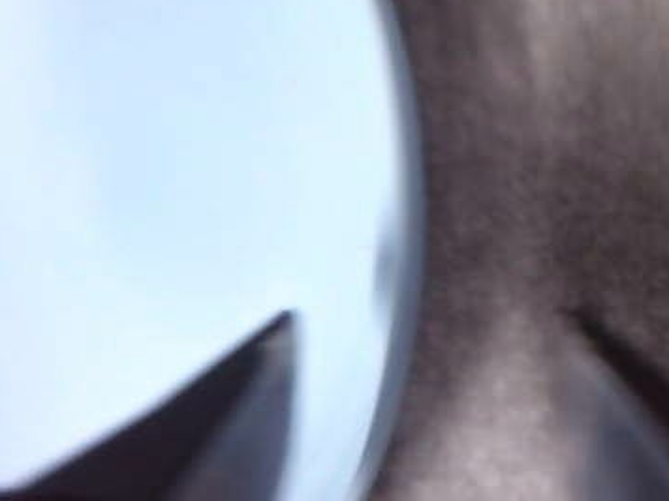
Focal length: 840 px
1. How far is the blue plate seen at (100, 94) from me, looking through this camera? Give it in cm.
The camera is separated from the blue plate seen at (100, 94) by 19.8cm.
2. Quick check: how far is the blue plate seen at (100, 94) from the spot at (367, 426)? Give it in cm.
The distance separating the blue plate seen at (100, 94) and the spot at (367, 426) is roughly 9.8cm.
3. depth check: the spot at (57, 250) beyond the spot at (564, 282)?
Yes
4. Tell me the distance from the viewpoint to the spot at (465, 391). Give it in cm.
Along the camera's viewing axis, the spot at (465, 391) is 15.5cm out.
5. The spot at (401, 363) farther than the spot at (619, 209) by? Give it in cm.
Relative to the spot at (619, 209), the spot at (401, 363) is further back by 2.5cm.
